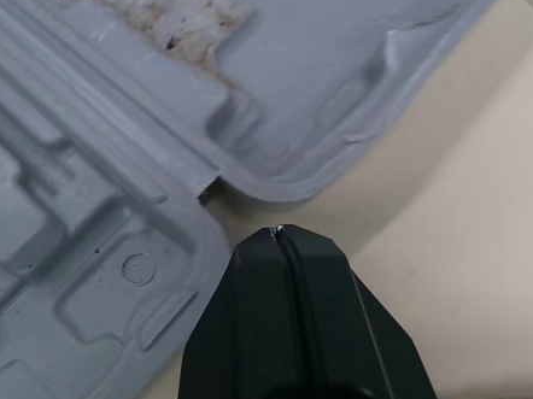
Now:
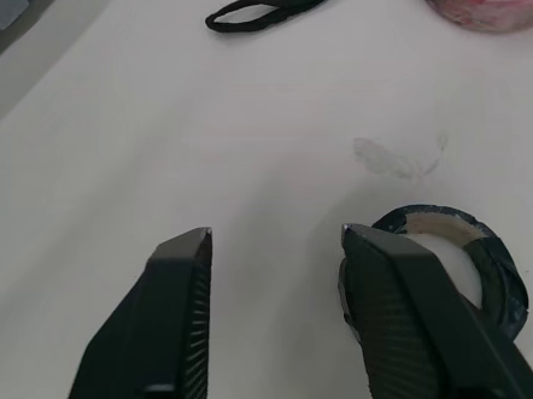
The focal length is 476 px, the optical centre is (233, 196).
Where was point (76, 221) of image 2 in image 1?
out of view
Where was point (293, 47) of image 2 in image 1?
out of view
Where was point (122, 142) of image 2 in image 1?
out of view
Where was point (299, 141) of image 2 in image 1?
out of view
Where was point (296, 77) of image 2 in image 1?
out of view
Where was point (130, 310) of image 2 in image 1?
on the gripper
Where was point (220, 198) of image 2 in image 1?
out of view
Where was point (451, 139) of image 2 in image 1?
out of view
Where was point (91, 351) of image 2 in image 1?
on the gripper
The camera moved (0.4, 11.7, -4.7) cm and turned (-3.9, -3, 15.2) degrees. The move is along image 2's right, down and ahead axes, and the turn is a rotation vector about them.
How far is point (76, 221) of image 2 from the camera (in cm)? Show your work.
Match in image 1: out of view, so can't triangulate
Depth by eye ≈ 14.7 cm
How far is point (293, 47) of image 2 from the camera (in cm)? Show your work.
Match in image 1: out of view, so can't triangulate
Depth by eye ≈ 15.8 cm
